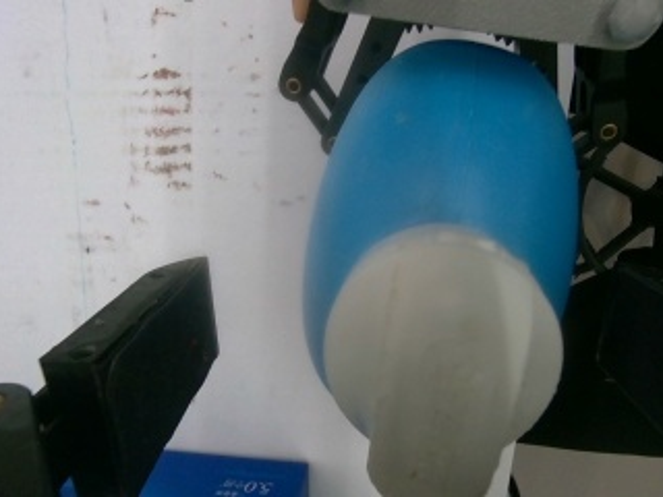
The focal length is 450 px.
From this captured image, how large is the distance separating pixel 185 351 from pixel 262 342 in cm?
23.4

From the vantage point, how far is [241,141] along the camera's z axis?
11.54 inches

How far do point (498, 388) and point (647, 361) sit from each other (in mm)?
32

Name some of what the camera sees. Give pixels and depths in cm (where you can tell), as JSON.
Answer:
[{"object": "grey-white cap", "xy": [440, 363], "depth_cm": 7.1}, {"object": "bottle", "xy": [450, 177]}]

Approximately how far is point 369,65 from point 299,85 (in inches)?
1.02

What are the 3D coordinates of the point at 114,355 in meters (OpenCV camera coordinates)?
(-0.030, 0.015, 0.065)

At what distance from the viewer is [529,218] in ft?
0.240

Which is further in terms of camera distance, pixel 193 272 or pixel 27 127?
pixel 27 127

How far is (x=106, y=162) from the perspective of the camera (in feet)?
0.979

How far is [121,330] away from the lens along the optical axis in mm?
70

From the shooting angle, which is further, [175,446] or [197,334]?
[175,446]

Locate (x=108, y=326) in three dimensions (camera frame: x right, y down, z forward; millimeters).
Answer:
(-34, 12, 71)

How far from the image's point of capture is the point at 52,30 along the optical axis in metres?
0.287

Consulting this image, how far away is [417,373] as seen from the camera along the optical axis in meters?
0.068

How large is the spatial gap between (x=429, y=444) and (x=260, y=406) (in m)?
0.268

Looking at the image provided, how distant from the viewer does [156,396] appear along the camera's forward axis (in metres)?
0.076

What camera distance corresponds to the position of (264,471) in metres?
0.314

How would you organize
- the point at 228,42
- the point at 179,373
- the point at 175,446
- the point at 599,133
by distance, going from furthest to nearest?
1. the point at 175,446
2. the point at 228,42
3. the point at 599,133
4. the point at 179,373
